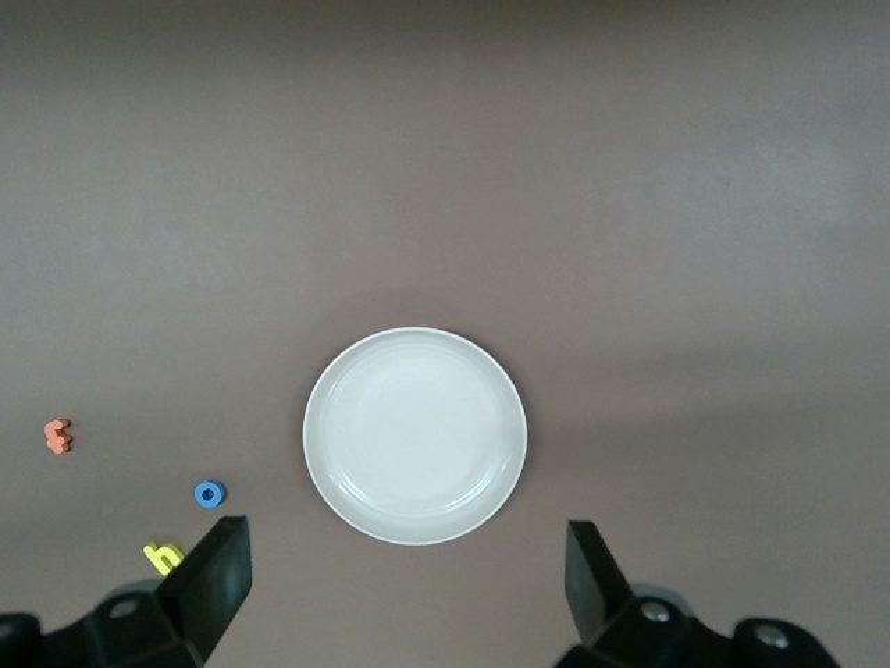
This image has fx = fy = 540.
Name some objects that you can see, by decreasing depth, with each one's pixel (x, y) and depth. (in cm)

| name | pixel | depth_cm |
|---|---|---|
| yellow plastic letter | [164, 558] | 50.5 |
| blue ring | [217, 491] | 49.8 |
| white plate | [416, 436] | 49.6 |

